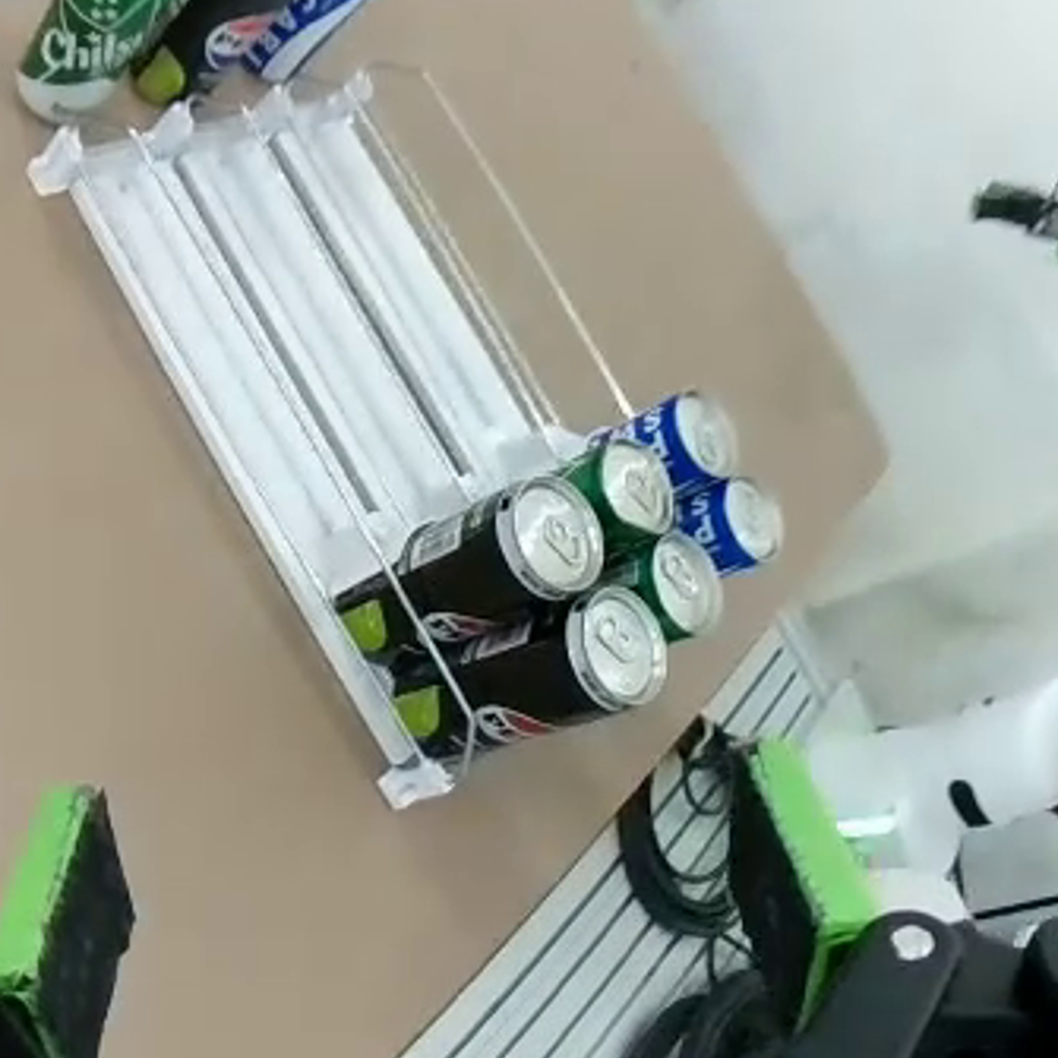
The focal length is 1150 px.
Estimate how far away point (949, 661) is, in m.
2.019
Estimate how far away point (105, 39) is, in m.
0.520
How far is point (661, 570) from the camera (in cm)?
53.6
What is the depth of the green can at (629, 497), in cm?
54.8
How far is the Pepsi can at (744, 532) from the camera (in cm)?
63.4
